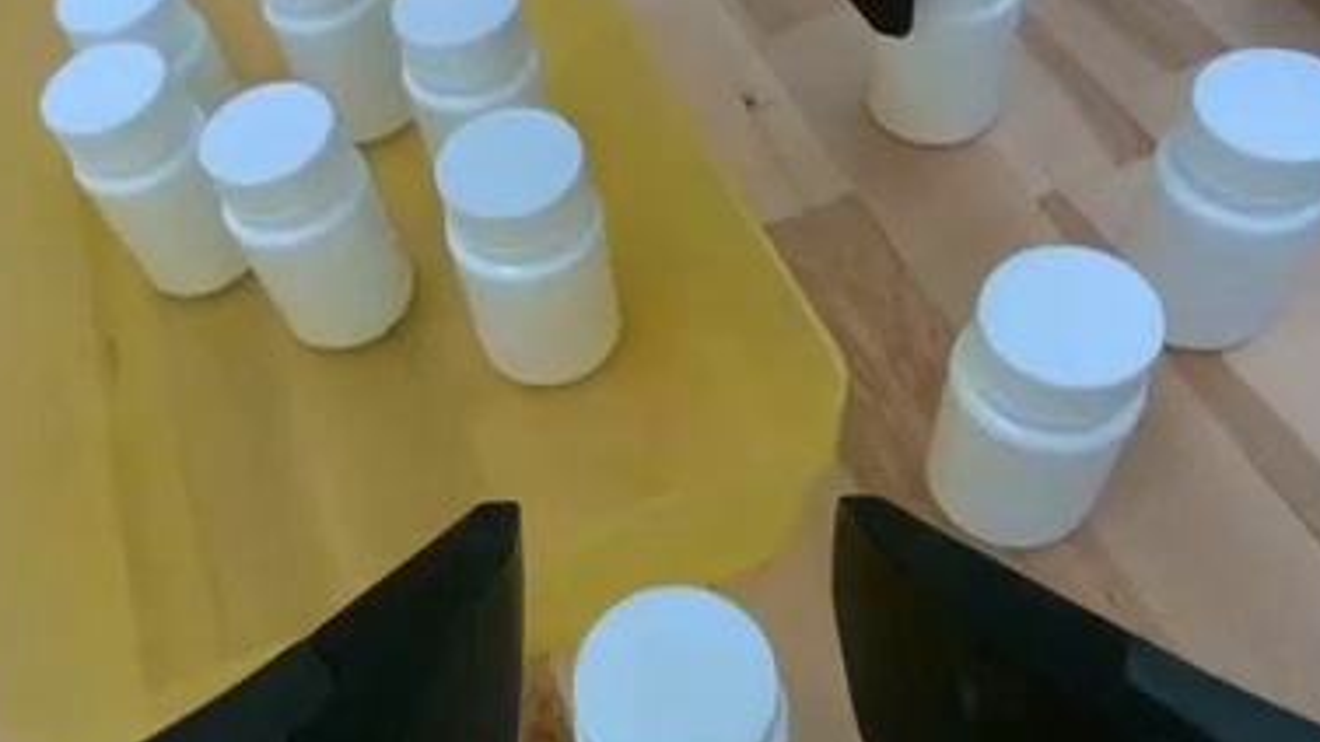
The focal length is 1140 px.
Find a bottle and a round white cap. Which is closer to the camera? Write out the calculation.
Bottle: pixel (1251, 162), depth: about 24.4 cm
Round white cap: pixel (674, 680), depth: about 19.4 cm
Depths: 19.4 < 24.4
Closer: round white cap
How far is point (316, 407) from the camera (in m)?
0.323
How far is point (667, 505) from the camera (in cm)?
22.0
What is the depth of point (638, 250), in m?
0.340
